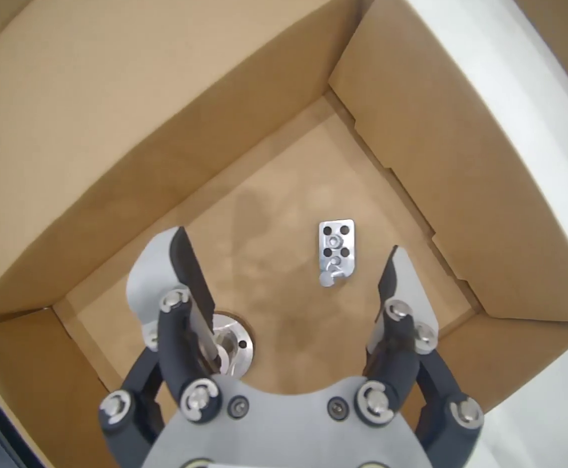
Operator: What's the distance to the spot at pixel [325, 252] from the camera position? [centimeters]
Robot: 19.0 centimeters
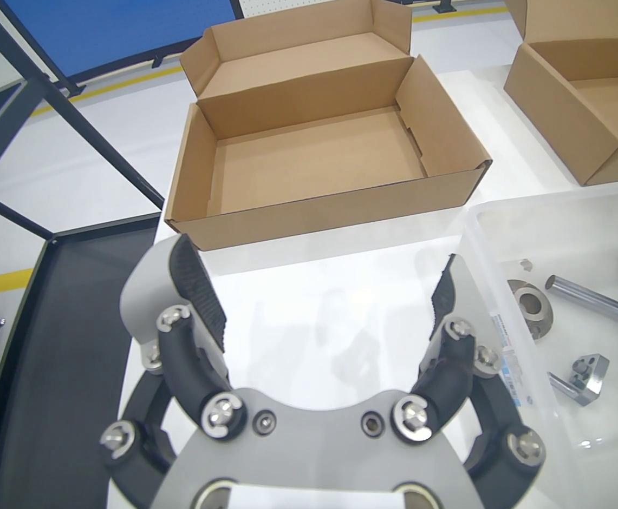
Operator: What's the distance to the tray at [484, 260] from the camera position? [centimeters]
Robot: 18.8 centimeters
